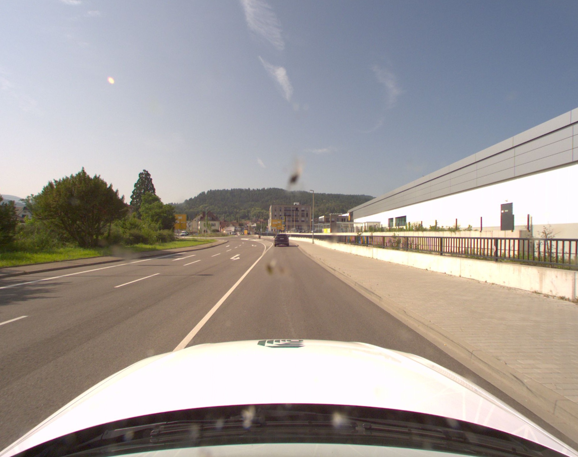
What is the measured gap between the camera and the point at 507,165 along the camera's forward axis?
22.1 m

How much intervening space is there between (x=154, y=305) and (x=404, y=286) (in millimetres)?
6277

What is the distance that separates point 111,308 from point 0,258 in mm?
12226

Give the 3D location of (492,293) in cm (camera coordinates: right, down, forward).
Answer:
(473, 150, 675)

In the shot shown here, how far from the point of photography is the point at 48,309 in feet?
19.2

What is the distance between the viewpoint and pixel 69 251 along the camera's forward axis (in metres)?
17.9

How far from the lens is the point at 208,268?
12852mm

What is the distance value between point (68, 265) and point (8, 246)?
681cm

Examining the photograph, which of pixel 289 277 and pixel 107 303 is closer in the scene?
pixel 107 303

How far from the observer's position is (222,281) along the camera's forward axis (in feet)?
30.5

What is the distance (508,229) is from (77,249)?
32842mm

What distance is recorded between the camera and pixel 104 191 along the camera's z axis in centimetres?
1966

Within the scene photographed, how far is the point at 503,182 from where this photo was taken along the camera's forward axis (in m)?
22.7

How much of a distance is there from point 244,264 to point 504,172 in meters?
21.3

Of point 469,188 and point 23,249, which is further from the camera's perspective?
point 469,188

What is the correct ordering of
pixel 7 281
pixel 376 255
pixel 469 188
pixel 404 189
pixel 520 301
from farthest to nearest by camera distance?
pixel 404 189 > pixel 469 188 > pixel 376 255 > pixel 7 281 > pixel 520 301

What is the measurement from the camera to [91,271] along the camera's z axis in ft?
40.6

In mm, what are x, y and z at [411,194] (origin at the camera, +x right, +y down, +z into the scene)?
(16690, -4533, 39485)

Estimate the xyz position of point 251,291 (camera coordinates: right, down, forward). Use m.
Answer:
(-1.03, 1.69, 7.56)

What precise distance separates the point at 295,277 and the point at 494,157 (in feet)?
73.9

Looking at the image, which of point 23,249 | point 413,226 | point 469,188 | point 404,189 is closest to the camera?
point 23,249

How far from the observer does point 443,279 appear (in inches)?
352
